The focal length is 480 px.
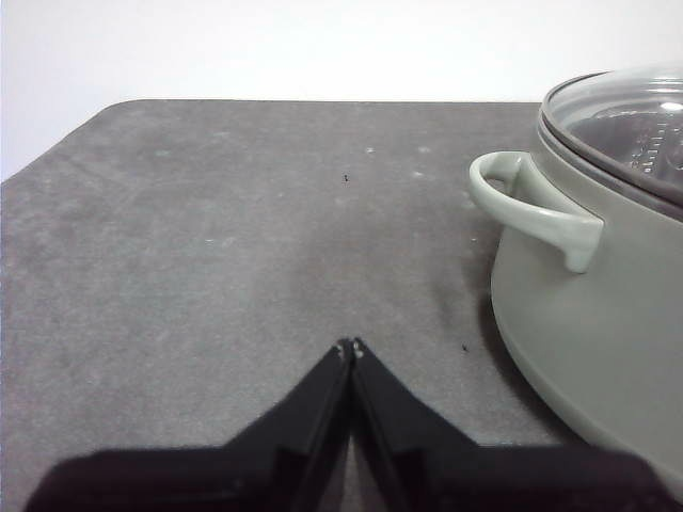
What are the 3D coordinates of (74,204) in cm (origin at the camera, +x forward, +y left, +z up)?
(45.3, 25.6, 4.9)

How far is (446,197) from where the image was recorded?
469 mm

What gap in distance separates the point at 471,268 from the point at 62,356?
0.920 ft

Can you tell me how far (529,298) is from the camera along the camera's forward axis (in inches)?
9.15

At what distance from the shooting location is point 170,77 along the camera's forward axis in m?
0.719

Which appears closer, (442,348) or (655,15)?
(442,348)

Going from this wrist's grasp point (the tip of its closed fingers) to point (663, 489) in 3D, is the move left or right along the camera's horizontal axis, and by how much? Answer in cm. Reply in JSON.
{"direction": "right", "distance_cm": 3.4}

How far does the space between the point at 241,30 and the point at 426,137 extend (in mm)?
311

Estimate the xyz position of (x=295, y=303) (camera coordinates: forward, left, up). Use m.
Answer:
(0.334, 0.038, -0.032)

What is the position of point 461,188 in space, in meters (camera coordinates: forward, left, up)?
(0.488, -0.113, 0.069)

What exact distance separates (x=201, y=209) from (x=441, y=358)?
26.6 cm

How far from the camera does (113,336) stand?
305 millimetres

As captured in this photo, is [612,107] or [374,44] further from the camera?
[374,44]

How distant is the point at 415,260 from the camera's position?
378 millimetres

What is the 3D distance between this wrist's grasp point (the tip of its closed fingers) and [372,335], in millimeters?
178

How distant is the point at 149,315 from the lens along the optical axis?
32.2 cm

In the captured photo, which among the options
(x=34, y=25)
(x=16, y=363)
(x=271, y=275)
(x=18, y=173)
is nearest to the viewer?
(x=16, y=363)

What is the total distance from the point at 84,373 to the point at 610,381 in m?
0.271

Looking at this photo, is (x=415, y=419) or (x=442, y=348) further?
(x=442, y=348)

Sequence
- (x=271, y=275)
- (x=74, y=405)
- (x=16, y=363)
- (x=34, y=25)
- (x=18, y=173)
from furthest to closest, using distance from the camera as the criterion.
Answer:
(x=34, y=25), (x=18, y=173), (x=271, y=275), (x=16, y=363), (x=74, y=405)

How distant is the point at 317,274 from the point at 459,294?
0.104 m

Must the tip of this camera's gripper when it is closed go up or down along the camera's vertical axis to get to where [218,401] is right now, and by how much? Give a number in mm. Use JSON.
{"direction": "down", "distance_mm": 52}

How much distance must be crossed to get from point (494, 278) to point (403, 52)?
526mm

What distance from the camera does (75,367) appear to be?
0.284 meters

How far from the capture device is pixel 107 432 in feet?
0.811

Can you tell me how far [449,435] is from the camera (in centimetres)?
8.2

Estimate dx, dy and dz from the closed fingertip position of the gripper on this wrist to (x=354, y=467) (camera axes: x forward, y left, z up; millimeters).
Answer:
(101, -3, -75)
